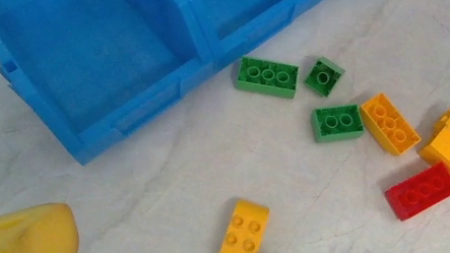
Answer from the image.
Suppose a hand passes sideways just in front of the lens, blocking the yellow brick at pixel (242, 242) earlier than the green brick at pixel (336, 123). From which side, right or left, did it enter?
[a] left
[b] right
[a] left
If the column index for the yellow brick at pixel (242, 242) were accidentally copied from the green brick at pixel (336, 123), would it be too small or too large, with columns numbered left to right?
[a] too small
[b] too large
[b] too large
